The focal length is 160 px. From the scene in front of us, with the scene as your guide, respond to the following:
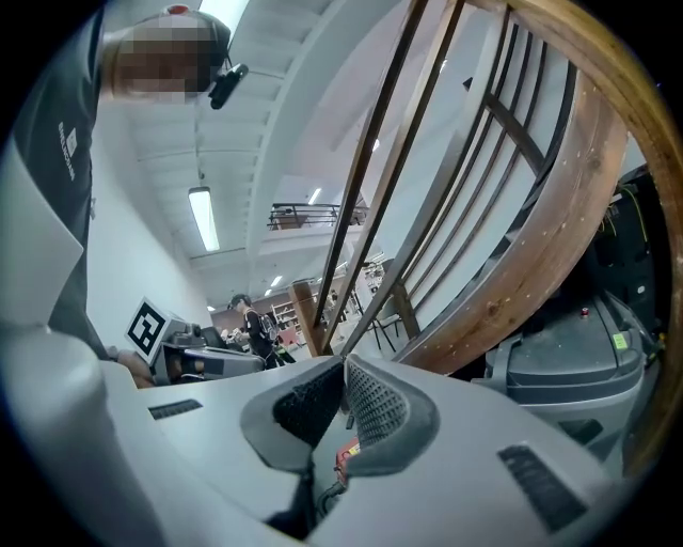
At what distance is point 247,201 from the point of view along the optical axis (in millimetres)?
1853

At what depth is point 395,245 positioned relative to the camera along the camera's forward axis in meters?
2.323

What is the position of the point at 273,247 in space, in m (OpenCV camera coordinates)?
(-1.451, -0.533, 3.150)

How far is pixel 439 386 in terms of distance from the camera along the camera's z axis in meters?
0.062

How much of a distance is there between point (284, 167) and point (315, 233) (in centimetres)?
226.2

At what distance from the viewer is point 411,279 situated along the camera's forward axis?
2.255 m

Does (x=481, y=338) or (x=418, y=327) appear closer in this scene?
(x=481, y=338)

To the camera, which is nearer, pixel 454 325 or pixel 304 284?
pixel 454 325

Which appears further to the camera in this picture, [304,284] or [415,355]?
[304,284]

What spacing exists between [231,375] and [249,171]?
78.70 inches

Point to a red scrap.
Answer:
[347,454]

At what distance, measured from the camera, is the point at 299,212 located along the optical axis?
381.5 centimetres

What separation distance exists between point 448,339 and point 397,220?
196.5 centimetres

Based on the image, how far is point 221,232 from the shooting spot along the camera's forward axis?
2.172 meters

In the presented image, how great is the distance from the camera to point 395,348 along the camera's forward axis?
2.375 meters

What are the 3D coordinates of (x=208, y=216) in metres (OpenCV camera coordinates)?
(-1.385, -0.581, 1.309)

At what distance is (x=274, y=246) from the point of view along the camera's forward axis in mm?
3164

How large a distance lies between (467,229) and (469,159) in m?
0.802
